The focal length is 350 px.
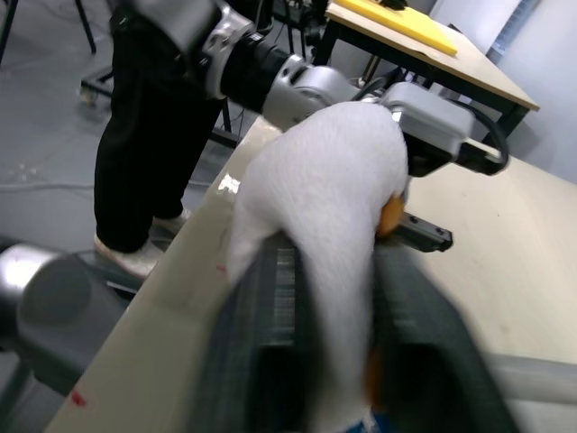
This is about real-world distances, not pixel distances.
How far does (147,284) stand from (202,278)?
3.7cm

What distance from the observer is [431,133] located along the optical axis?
0.184 meters

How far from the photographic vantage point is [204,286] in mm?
244

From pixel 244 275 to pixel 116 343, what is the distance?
16.7 cm

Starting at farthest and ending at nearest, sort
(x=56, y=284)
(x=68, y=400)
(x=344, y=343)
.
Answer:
(x=56, y=284)
(x=68, y=400)
(x=344, y=343)

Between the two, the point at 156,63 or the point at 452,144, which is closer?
the point at 452,144

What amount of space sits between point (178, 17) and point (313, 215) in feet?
0.825

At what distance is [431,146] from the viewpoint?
0.185 metres

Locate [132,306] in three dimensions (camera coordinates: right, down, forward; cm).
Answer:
(-9.5, 5.6, 21.4)

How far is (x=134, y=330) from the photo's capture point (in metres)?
0.206

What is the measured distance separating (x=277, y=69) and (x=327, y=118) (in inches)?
8.00

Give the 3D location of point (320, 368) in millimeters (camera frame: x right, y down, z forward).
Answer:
(6, 29, 66)

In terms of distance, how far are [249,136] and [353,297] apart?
345 mm

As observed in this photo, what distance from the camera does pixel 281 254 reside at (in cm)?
7.0

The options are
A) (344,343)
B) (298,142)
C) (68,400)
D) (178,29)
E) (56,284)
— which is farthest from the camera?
(56,284)

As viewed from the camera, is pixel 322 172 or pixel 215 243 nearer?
pixel 322 172

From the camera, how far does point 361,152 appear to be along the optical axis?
85 millimetres

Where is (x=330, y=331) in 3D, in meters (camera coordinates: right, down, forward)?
(0.008, 0.022, 0.065)

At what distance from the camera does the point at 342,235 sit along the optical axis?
71mm

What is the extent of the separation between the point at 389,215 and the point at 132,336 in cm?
17.6

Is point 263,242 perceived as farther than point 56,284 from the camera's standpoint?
No

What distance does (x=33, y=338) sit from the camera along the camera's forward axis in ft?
1.029

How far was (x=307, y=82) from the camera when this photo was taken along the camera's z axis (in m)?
0.271
